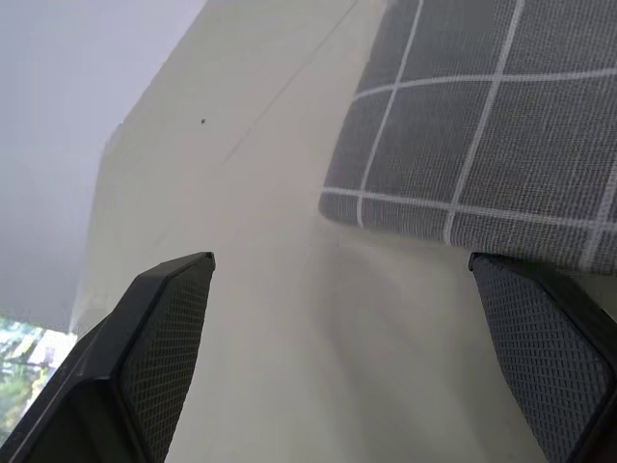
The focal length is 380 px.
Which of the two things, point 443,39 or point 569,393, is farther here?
point 443,39

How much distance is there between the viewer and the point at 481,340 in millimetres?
88

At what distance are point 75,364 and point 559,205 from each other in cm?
9.6

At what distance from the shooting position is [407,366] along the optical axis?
3.94 inches

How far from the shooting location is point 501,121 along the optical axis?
9.5 centimetres

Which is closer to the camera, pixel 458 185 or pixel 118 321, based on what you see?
pixel 118 321

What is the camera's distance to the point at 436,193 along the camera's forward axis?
10.4cm

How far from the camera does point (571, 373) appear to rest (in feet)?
0.204

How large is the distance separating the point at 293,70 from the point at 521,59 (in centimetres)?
14.5

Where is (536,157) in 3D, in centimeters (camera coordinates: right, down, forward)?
(5.3, -1.8, 8.7)

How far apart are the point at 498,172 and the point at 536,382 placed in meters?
0.049

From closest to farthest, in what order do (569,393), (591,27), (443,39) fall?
(569,393) → (591,27) → (443,39)

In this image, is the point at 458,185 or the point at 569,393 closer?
the point at 569,393

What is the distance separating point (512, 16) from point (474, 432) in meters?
0.105

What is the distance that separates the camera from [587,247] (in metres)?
0.077

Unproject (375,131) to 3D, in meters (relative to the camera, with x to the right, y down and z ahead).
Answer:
(0.023, -0.034, 0.126)

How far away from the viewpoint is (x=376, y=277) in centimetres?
11.4

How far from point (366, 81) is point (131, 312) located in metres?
0.110

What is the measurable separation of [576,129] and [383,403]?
0.081m

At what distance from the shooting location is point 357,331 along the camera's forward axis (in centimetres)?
11.5

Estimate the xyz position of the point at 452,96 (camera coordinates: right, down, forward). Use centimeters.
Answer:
(4.1, -3.9, 10.7)

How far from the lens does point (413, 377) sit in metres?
0.098

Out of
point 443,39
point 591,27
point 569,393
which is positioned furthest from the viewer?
point 443,39
